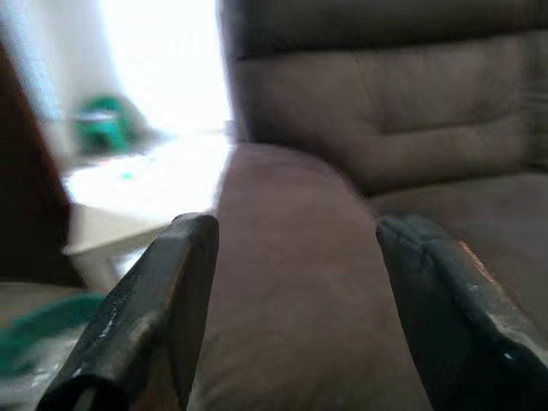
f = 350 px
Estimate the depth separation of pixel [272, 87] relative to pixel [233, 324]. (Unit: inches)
Approximately 18 inches.
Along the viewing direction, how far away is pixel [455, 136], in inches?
Approximately 30 inches.
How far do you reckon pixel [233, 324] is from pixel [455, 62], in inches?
Approximately 30 inches.
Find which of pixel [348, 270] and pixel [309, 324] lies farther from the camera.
Pixel [348, 270].
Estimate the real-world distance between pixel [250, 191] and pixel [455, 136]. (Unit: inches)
Approximately 21 inches.
